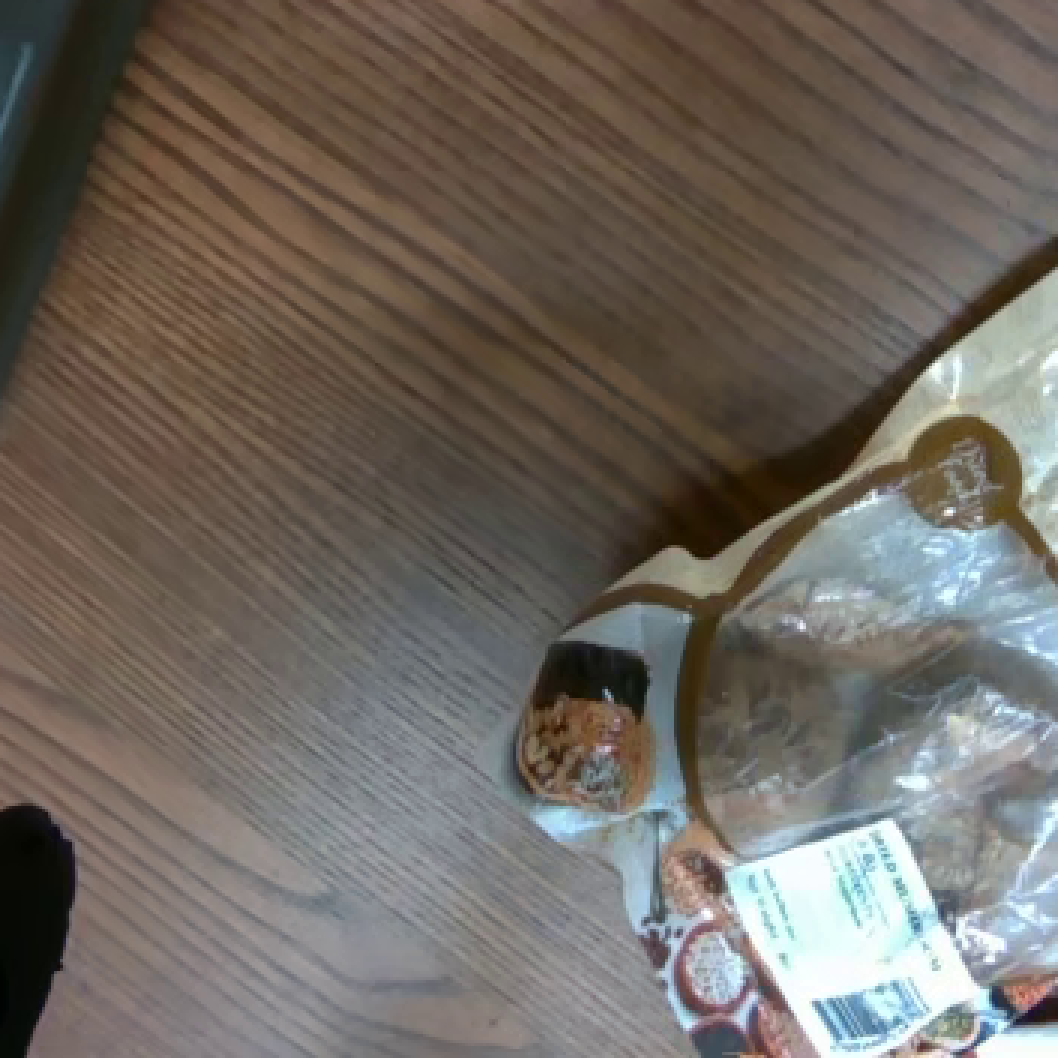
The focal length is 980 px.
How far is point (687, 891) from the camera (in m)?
0.218
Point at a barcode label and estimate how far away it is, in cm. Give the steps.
Location: (849, 936)
Endpoints: (773, 979), (932, 899)
Apparent span = √((932 - 773)² + (979 - 899)²) = 178 px
True span ≈ 3.9 cm
Depth = focal length · true span / apparent span = 980 · 3.9 / 178 = 21.5 cm
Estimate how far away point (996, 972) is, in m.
0.208
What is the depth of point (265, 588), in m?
0.249
